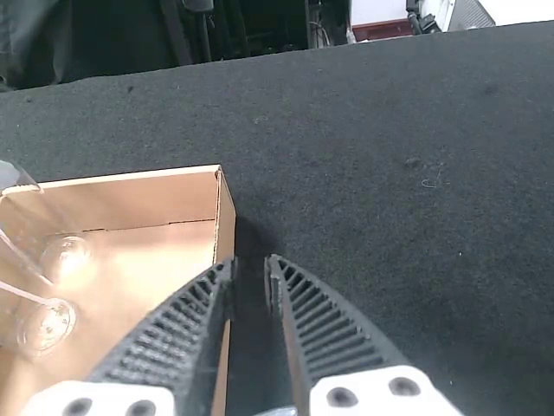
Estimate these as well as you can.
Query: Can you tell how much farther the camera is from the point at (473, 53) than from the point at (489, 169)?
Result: 0.074 metres
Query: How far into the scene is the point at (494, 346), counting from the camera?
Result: 0.207 metres
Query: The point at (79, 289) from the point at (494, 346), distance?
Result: 0.253 metres
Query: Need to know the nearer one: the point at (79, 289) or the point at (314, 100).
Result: the point at (79, 289)
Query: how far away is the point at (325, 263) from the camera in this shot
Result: 0.249 metres
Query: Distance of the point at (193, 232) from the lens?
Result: 0.278 metres
